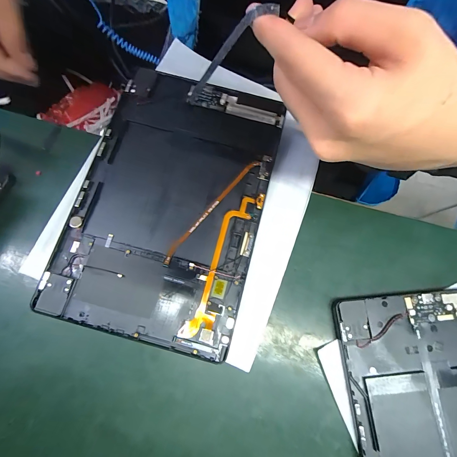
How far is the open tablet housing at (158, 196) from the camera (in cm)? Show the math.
Edges: (192, 82), (119, 336)
Real span ≈ 23.0 cm
Span in the image = √((192 - 119)² + (336 - 82)²) = 264 px
Focal length ≈ 260 px
Distance = focal length × real span / span in the image = 260 × 23.0 / 264 = 22.7 cm
